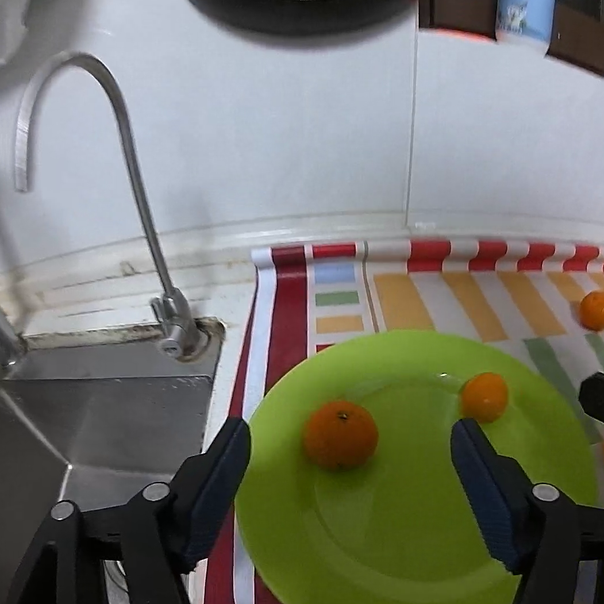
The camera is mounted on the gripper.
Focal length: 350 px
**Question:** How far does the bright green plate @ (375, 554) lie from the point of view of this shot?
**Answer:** Around 16 centimeters

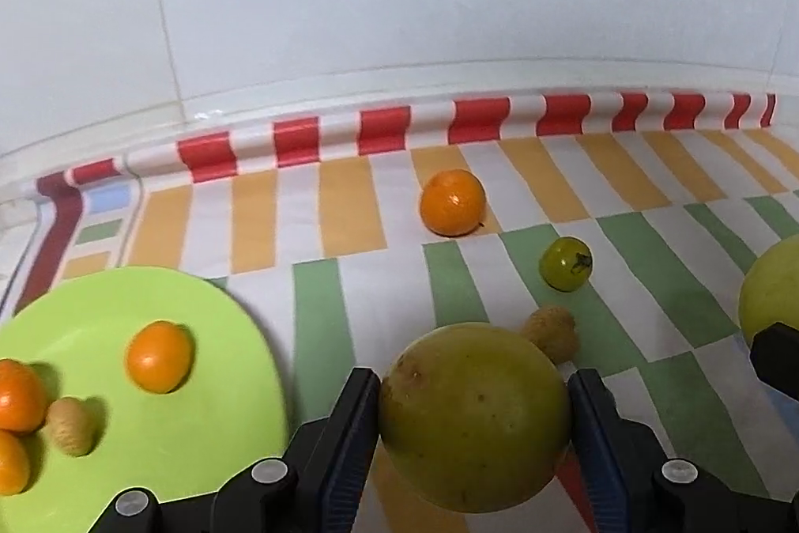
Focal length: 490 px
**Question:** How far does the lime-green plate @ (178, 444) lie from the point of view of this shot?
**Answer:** Around 17 centimeters

